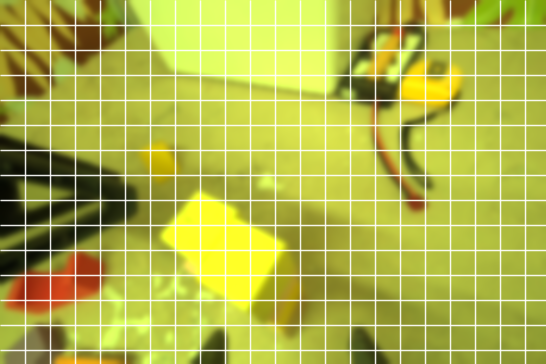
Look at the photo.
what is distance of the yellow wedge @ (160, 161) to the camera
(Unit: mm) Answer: Approximately 294 millimetres.
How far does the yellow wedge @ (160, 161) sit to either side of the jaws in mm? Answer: Left 147 millimetres.
